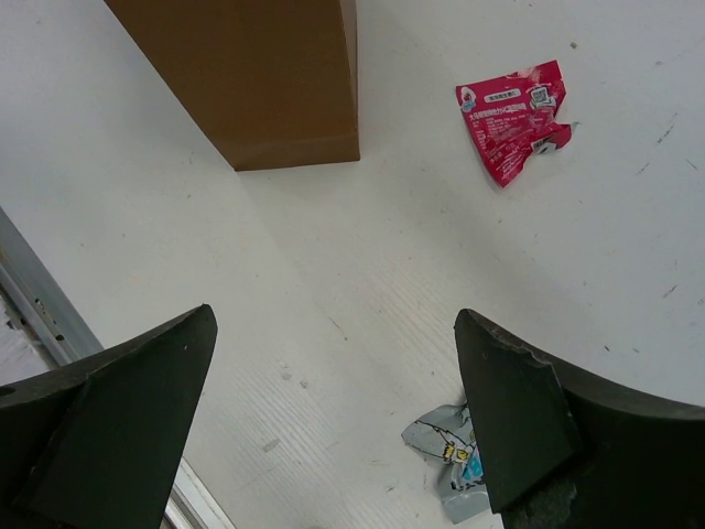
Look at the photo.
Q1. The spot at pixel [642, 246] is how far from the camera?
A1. About 0.344 m.

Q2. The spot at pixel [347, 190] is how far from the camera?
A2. About 0.369 m.

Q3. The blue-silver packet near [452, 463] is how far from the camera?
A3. About 0.302 m.

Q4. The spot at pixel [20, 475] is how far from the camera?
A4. About 0.064 m.

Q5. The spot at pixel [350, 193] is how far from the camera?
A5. About 0.368 m.

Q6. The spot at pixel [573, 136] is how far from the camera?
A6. About 0.367 m.

